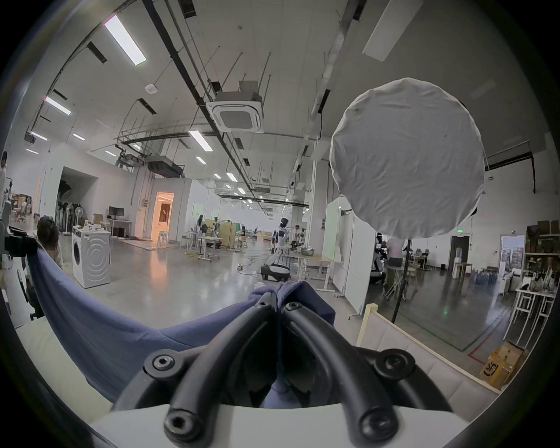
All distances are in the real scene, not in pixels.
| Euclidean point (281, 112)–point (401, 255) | 5.31 m |
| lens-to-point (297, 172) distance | 7.08 m |
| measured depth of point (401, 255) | 3.04 m |
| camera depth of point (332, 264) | 4.16 m |
